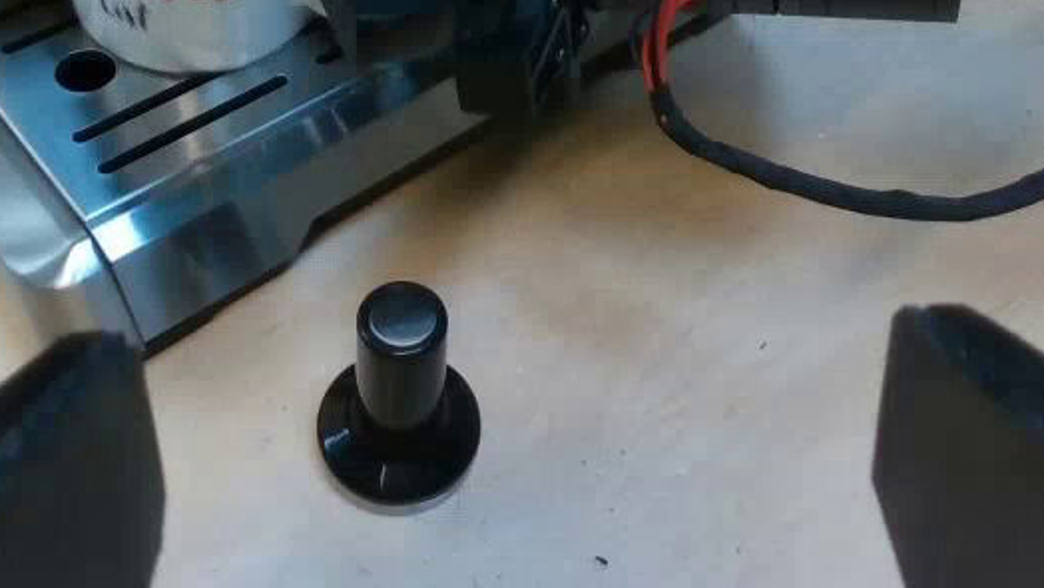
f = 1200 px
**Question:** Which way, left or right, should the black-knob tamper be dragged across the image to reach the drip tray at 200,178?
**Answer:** left

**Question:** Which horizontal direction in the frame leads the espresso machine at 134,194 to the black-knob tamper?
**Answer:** right

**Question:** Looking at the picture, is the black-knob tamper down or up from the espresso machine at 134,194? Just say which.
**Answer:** down

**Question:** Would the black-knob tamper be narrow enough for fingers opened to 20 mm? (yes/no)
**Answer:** No

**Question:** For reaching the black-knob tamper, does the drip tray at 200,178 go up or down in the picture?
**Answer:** down

